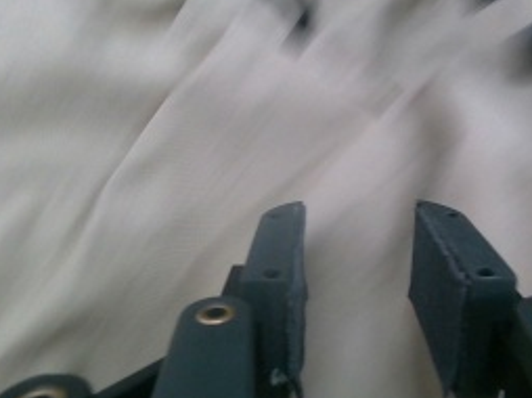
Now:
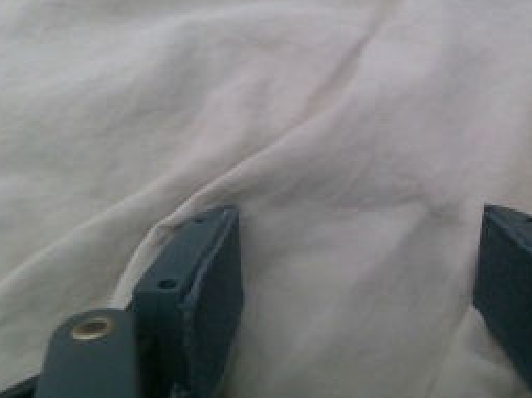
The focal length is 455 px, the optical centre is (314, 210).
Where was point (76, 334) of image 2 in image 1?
on the gripper
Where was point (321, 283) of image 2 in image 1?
hidden
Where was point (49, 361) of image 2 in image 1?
on the gripper
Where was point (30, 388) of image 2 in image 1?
on the gripper
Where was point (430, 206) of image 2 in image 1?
hidden
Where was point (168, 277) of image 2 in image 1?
on the gripper
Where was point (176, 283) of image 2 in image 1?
on the gripper
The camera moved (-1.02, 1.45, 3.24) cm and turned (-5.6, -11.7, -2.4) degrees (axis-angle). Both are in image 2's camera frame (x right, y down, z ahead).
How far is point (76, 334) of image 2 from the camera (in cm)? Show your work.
Match in image 1: it moves with the camera, so can't triangulate
Estimated depth ≈ 6.6 cm
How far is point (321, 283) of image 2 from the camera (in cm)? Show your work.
Match in image 1: hidden, so can't triangulate
Estimated depth ≈ 10.6 cm
